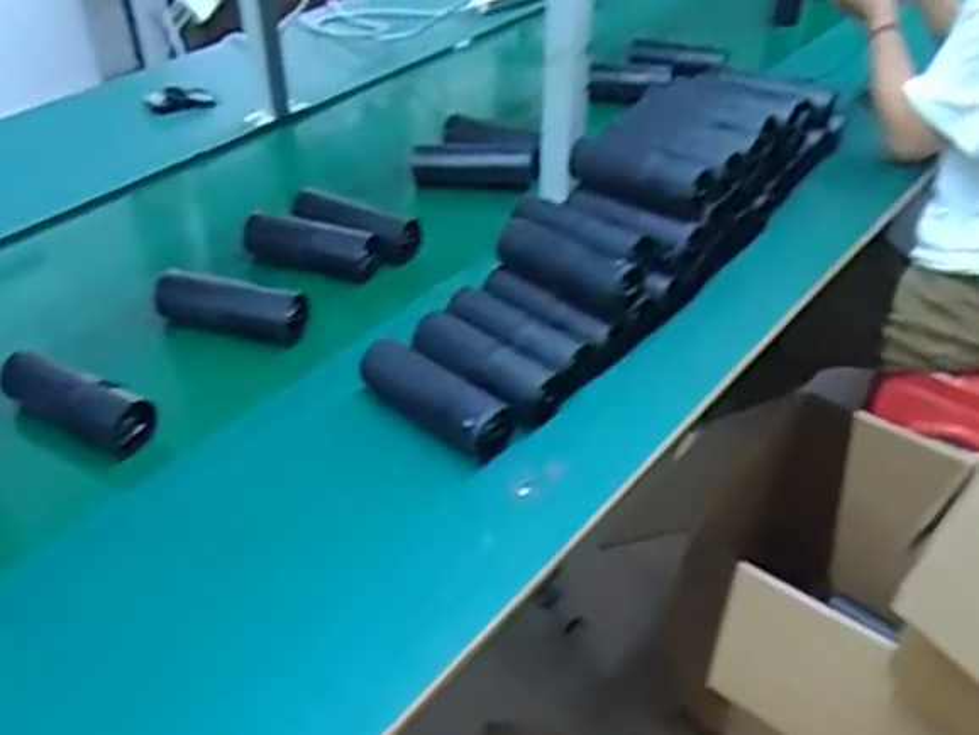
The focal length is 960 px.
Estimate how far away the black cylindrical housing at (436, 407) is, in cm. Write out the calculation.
Endpoints: (364, 353), (507, 443)
Actual span ≈ 16.3 cm
Apparent span = √((507 − 364)² + (443 − 353)²) = 169 px
Distance from the camera = focal length × actual span ÷ apparent span = 960 × 16.3 ÷ 169 = 92.6 cm
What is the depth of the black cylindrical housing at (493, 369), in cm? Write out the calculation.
Endpoints: (424, 317), (553, 412)
Actual span ≈ 16.1 cm
Apparent span = √((553 − 424)² + (412 − 317)²) = 160 px
Distance from the camera = focal length × actual span ÷ apparent span = 960 × 16.1 ÷ 160 = 96.6 cm
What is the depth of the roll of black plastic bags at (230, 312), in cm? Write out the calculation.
Endpoints: (153, 292), (306, 322)
Actual span ≈ 17.1 cm
Apparent span = √((306 − 153)² + (322 − 292)²) = 156 px
Distance from the camera = focal length × actual span ÷ apparent span = 960 × 17.1 ÷ 156 = 105.2 cm
